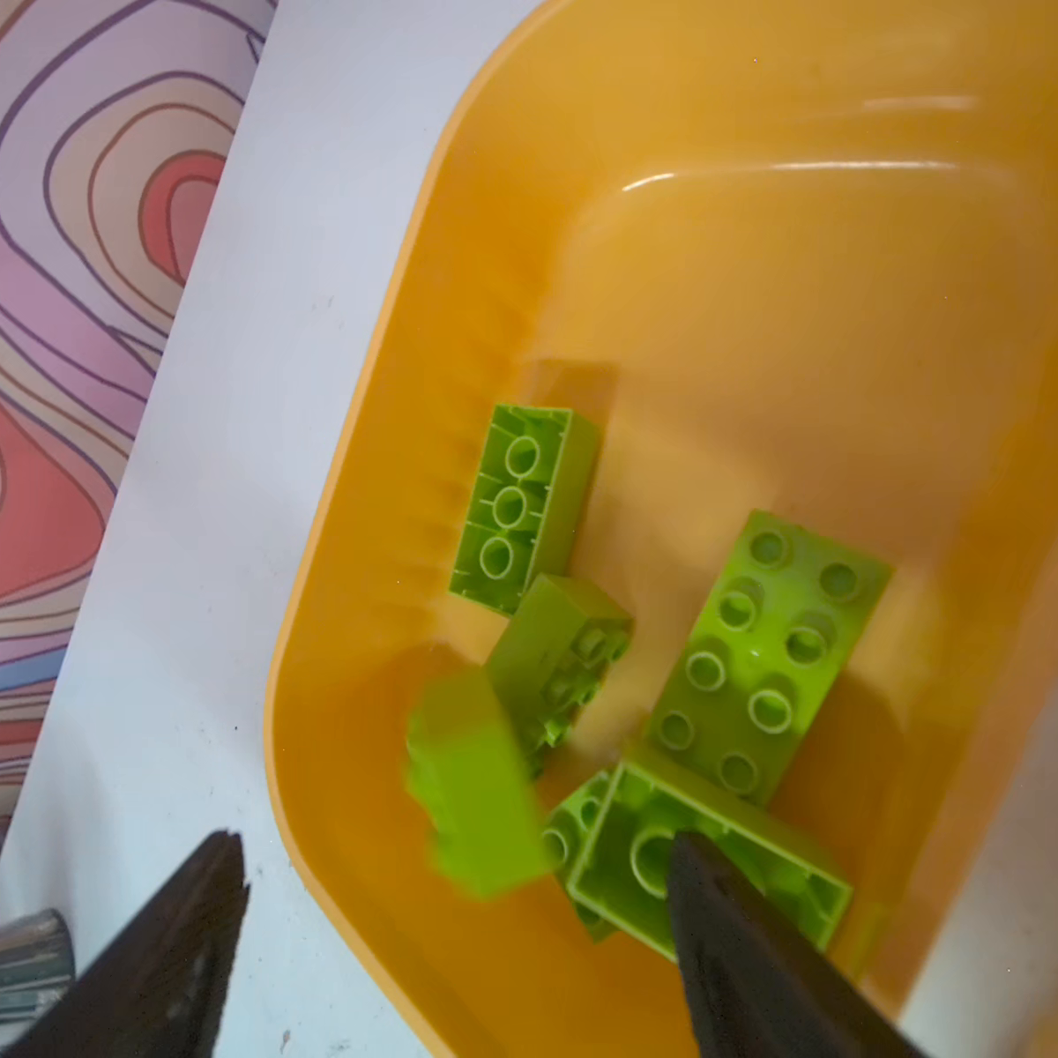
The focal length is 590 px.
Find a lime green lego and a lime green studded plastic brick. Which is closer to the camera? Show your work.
Lime green lego: at (659, 802), depth ≈ 14.2 cm
Lime green studded plastic brick: at (542, 443), depth ≈ 19.3 cm
Compare the depths: 14.2 < 19.3
Closer: lime green lego
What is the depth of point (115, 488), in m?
0.505
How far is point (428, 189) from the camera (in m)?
0.178
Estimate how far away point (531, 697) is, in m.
0.167
